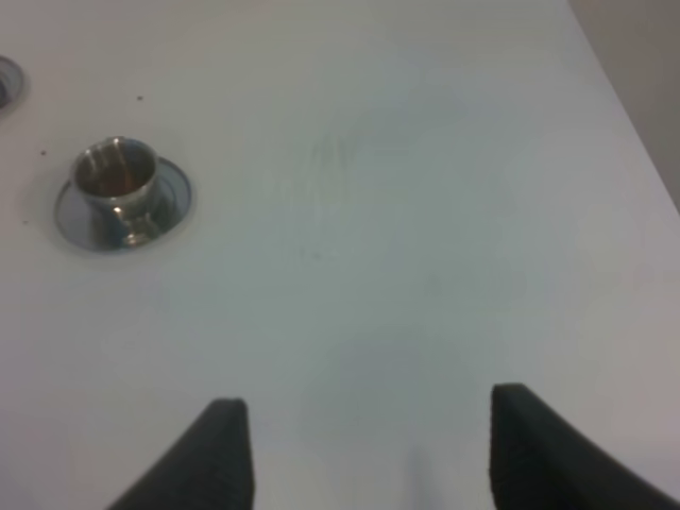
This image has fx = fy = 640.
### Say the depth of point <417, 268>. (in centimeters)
44.9 centimeters

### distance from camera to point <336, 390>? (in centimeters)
39.2 centimeters

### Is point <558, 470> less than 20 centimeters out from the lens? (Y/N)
Y

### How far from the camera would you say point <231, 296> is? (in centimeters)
42.9 centimeters

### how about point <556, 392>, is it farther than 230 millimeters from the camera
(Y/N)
Y

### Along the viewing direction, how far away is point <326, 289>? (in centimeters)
43.5 centimeters

